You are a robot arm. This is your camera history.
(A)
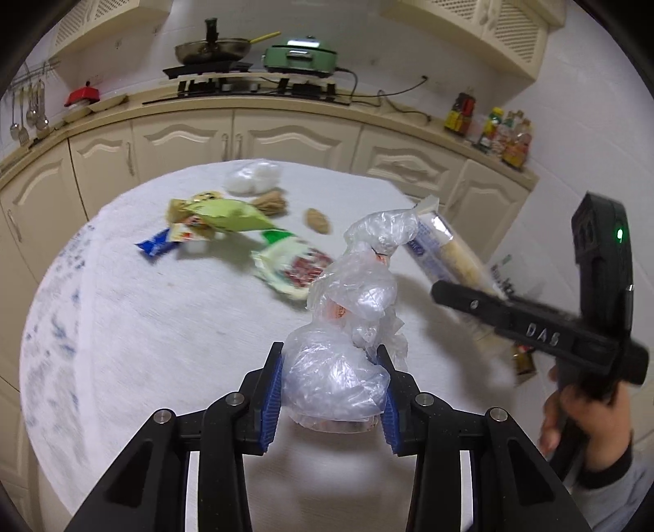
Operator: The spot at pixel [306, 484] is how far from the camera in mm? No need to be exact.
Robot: about 123 mm
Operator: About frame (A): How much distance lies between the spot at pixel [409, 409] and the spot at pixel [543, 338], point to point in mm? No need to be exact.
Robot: about 94 mm
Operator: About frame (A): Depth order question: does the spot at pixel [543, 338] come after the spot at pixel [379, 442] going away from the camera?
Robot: no
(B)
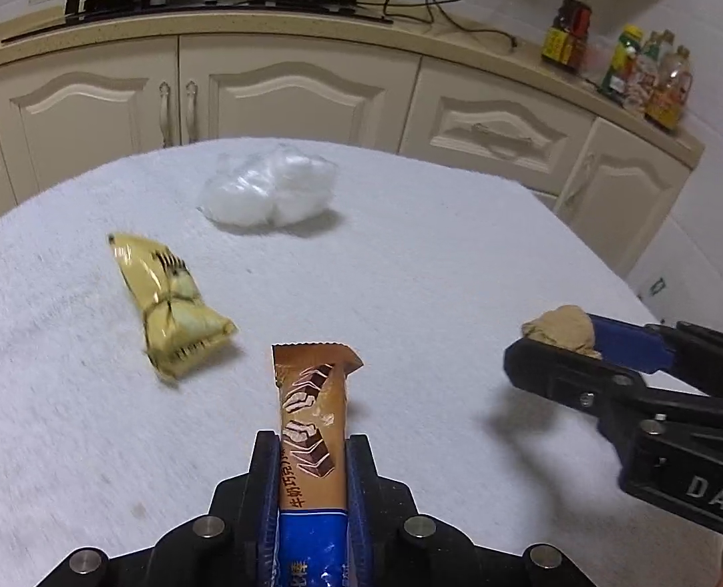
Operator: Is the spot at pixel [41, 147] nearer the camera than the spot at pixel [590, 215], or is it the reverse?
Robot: the spot at pixel [41, 147]
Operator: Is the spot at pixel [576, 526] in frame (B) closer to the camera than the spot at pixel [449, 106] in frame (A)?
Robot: yes
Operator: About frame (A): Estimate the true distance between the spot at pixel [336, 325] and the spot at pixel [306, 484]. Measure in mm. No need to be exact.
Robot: about 105 mm
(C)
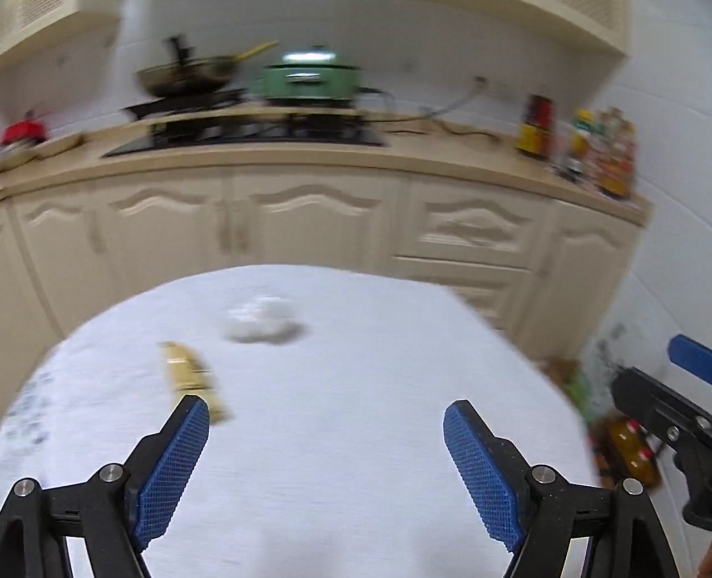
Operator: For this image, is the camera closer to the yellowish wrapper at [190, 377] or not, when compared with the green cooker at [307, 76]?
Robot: yes
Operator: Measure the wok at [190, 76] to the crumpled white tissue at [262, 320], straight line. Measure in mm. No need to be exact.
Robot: about 753 mm
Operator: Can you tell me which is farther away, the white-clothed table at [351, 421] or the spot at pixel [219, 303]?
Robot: the spot at pixel [219, 303]
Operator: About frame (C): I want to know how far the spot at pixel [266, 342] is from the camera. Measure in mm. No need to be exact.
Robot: about 312 mm
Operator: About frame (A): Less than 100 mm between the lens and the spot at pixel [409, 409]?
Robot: yes
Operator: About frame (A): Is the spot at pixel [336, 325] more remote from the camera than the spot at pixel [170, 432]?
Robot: yes
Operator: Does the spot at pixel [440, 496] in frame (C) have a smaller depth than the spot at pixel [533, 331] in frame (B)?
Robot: no
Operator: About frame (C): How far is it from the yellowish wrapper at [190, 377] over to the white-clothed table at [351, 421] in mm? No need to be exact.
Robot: about 129 mm
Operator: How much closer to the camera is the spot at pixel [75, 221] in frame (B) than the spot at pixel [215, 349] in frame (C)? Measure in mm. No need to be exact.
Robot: 72 mm
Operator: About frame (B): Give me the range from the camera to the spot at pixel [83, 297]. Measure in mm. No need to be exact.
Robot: about 183 mm
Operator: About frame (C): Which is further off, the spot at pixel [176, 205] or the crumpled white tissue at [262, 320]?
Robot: the spot at pixel [176, 205]
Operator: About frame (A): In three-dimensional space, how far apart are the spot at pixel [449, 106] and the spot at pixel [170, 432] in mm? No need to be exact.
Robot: about 1540 mm
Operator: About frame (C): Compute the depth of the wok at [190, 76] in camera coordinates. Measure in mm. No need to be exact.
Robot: about 685 mm
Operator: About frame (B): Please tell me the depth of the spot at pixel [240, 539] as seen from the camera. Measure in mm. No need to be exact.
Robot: about 66 mm
